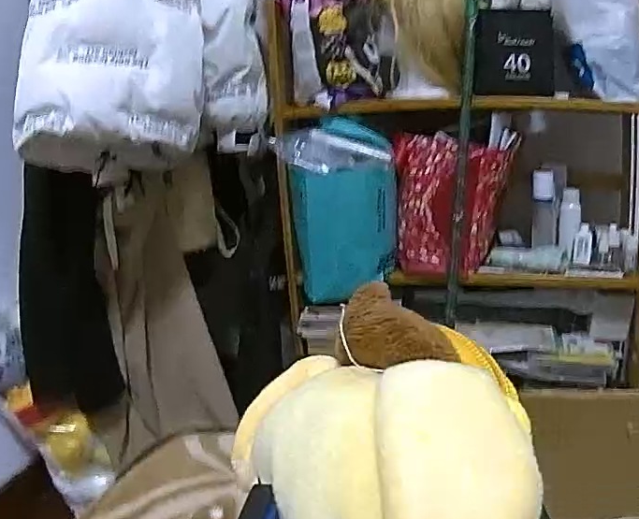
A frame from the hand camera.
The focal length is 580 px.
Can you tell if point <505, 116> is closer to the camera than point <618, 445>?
Nope
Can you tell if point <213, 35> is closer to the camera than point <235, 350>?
Yep
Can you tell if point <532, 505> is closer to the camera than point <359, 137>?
Yep
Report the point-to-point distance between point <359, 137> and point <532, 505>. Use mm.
Approx. 975 mm
